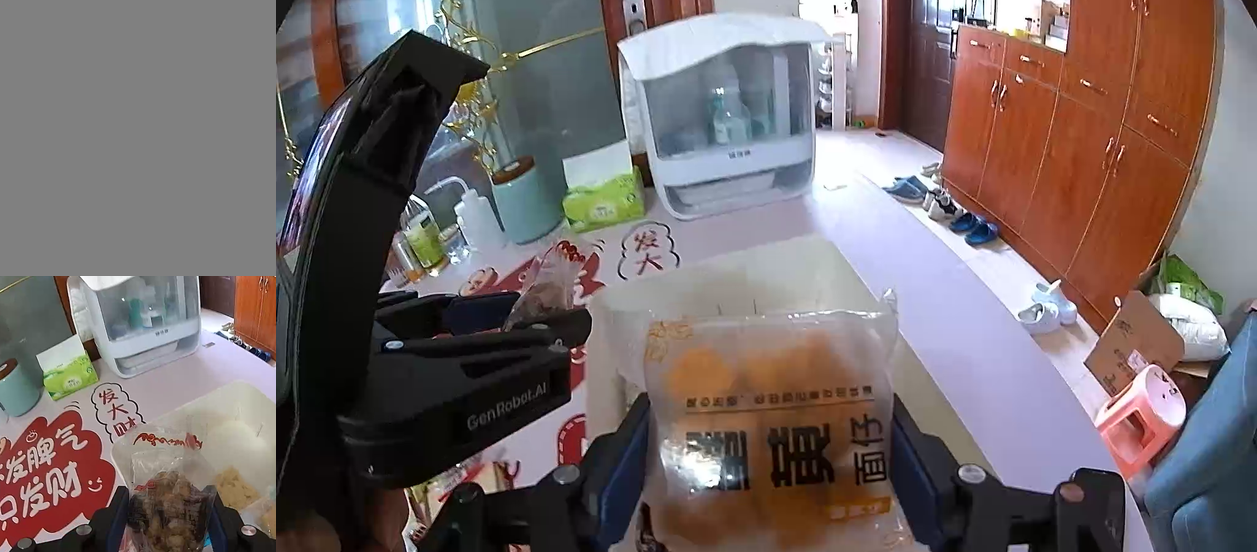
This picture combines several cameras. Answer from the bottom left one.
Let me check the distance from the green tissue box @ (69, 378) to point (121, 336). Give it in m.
0.163 m

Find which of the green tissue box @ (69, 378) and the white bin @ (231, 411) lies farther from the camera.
the green tissue box

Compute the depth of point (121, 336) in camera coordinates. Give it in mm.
412 mm

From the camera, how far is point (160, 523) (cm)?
8.5 cm

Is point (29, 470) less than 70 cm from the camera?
yes

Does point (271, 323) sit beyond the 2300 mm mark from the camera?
no

